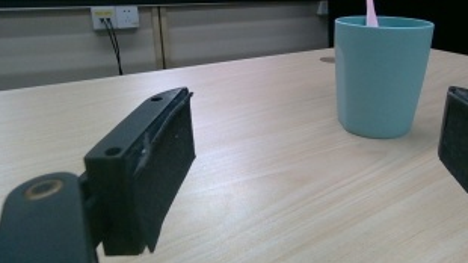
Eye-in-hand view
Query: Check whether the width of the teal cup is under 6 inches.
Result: Yes.
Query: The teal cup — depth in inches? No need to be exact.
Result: 10 inches.
